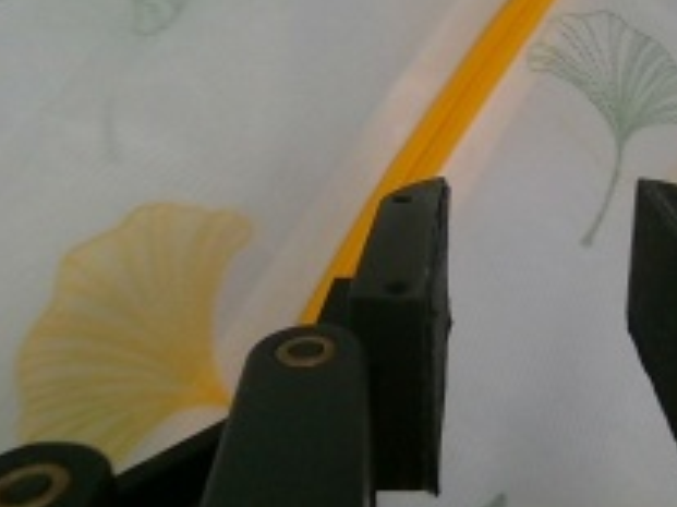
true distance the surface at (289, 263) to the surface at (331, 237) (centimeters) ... 1.1
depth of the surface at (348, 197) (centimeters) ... 15.9
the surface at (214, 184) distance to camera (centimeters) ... 15.4
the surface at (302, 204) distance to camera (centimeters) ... 15.6
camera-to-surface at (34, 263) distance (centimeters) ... 14.2
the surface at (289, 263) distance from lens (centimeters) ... 15.2
